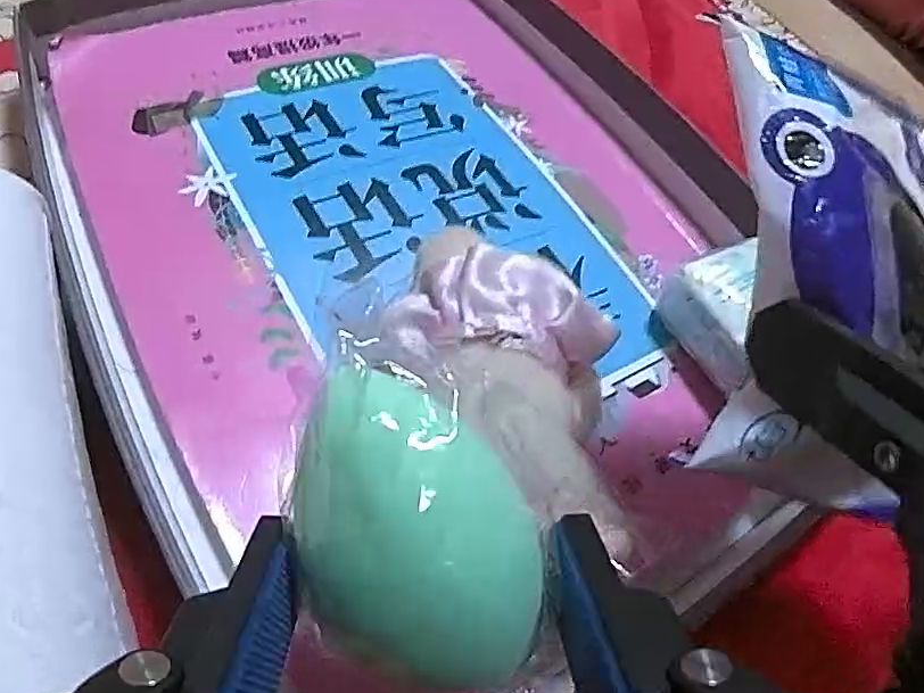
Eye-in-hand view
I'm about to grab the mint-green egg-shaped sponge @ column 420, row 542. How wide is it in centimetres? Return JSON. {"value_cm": 4.2}
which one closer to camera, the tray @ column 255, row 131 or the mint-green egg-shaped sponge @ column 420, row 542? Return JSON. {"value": "mint-green egg-shaped sponge"}
